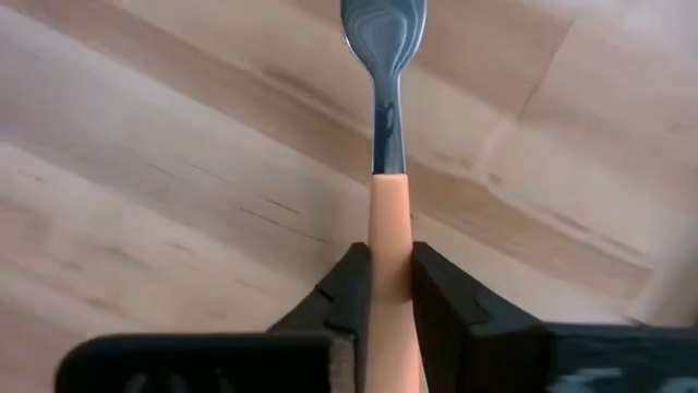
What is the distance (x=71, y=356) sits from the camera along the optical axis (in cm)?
3.5

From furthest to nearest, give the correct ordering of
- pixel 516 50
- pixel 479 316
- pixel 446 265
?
pixel 516 50, pixel 446 265, pixel 479 316

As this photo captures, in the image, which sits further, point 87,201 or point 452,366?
point 87,201

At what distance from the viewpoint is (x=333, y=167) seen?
0.137 meters

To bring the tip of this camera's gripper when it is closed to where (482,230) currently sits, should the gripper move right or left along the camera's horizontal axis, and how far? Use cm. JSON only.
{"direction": "right", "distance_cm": 3.9}

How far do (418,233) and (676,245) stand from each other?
102 millimetres

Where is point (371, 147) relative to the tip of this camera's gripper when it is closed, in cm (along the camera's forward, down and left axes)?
(2.7, -3.7, 0.5)

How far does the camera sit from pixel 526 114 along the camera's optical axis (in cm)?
13.3

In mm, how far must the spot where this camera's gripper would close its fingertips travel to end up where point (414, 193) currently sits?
37

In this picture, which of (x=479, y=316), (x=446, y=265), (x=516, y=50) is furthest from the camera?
(x=516, y=50)

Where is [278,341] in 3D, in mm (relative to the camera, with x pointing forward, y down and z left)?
(35, 14, 8)

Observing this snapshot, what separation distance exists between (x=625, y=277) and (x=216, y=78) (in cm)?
17.8

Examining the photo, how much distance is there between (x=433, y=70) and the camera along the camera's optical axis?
13.2 cm

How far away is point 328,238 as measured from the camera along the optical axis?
5.52 inches

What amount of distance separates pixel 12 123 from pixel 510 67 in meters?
0.193

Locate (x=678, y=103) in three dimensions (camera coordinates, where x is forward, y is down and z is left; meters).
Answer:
(0.131, -0.035, -0.121)

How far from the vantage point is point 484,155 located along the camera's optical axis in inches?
5.32

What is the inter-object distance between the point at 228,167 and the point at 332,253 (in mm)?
53

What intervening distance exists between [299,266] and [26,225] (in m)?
0.111

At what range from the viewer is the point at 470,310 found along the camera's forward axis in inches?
2.56

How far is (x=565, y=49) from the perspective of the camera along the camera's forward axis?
0.130m

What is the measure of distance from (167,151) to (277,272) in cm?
6.4

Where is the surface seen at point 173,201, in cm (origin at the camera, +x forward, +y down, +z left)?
(14.0, 0.2, 7.2)

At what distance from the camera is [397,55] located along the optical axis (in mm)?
103

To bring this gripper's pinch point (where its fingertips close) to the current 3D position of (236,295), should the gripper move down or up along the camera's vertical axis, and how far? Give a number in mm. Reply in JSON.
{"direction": "down", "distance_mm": 21}

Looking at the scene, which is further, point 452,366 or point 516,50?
point 516,50

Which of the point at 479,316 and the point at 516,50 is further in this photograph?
the point at 516,50
